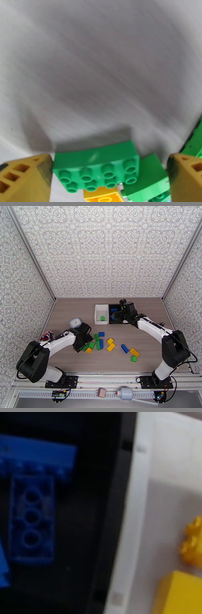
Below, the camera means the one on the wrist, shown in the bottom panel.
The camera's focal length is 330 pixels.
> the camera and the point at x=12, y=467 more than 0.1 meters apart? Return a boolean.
true
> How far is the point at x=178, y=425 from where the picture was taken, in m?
Close to 0.207 meters.
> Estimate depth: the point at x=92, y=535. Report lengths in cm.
Around 25.0 centimeters.
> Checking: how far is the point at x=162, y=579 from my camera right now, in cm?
The camera is 24.2 centimeters from the point at x=162, y=579.
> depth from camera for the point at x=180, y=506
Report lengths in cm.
Somewhere near 26.9 centimeters.
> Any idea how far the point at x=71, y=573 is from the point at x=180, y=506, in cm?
I'd say 10.7 centimeters.
